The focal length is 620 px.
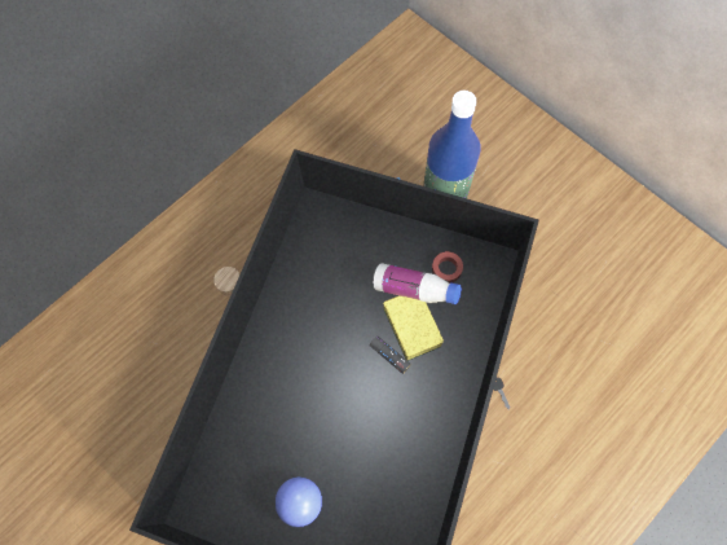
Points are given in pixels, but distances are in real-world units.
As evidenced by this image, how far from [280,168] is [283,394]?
40.5 cm

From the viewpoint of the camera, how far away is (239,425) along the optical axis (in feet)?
3.188

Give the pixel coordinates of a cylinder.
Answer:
(227,280)

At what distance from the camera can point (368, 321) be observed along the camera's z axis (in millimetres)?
1023

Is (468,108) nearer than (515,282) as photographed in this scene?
Yes

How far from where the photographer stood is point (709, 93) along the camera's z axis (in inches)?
34.53

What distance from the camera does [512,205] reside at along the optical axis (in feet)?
3.575

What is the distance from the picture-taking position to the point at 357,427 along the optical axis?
0.966 meters

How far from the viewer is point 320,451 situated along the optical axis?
956 mm

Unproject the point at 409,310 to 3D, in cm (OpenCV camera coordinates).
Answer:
(7.3, 5.9, 98.8)

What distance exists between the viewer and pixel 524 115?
1150 millimetres

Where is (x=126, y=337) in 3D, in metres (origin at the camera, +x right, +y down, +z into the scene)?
(-0.392, 0.107, 1.027)

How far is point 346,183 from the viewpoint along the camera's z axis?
1.040 metres

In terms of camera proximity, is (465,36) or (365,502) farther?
(465,36)

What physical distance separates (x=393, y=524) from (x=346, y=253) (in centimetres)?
43.4

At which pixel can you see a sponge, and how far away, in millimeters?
(413,326), 979 millimeters

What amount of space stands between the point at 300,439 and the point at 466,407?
0.855 ft

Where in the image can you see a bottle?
[454,150]

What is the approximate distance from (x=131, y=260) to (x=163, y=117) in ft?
3.729

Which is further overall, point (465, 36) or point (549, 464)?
point (465, 36)
